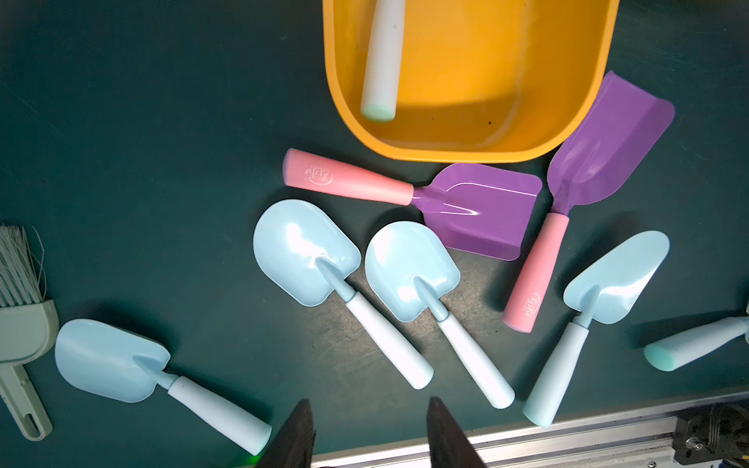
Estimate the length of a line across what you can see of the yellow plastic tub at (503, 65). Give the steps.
Actual span ~ 16.1 cm
Edge pixels: (328, 81), (600, 81)
Span in the image = 600 - 328 = 272 px
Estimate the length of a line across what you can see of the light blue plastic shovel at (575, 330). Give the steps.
Actual span ~ 19.0 cm
Edge pixels: (526, 402), (644, 232)
Span in the image = sqrt((644 - 526)**2 + (402 - 232)**2) = 207 px
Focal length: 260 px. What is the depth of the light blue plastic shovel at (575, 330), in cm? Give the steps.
Depth = focal length * actual span / span in the image = 260 * 19.0 / 207 = 23.9 cm
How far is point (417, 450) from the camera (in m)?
0.305
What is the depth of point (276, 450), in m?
0.068
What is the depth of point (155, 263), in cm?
23.3
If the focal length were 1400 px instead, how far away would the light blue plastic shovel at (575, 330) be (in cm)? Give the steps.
Depth = focal length * actual span / span in the image = 1400 * 19.0 / 207 = 128.5 cm
